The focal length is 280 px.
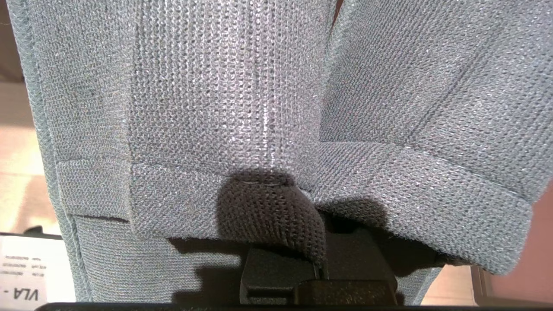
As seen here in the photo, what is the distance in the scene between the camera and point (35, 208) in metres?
0.634

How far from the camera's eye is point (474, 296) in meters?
0.629

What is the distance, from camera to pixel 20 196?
2.103 ft

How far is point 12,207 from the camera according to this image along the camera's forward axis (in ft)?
2.073

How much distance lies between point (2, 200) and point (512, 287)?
112.8 cm

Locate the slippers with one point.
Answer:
[216, 108]

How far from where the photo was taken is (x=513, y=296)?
559 mm

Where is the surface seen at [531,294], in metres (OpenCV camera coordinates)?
(0.480, 0.263, 0.524)

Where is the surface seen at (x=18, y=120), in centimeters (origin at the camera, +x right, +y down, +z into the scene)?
(-66.7, -9.2, 70.9)

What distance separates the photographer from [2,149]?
67.9 cm

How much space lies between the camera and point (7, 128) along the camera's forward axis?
699 mm

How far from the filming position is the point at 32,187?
0.651 m
